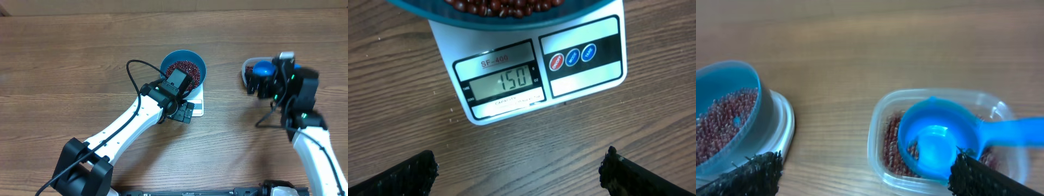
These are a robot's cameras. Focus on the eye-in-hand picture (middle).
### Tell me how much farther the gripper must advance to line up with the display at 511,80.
Approx. 7.4 centimeters.

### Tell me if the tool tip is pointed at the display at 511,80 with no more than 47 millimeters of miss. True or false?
true

